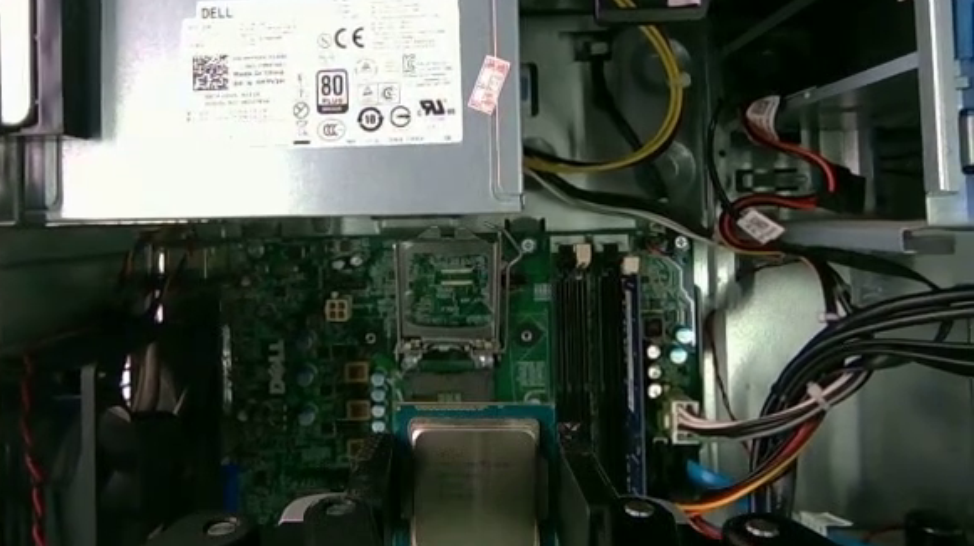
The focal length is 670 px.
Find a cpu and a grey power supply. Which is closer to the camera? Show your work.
Cpu: at (473, 486), depth: about 15.0 cm
Grey power supply: at (295, 74), depth: about 18.3 cm
Compare the depths: 15.0 < 18.3
Closer to the camera: cpu
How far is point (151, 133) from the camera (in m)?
0.184
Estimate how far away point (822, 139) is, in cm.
32.3
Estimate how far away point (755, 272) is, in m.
0.328
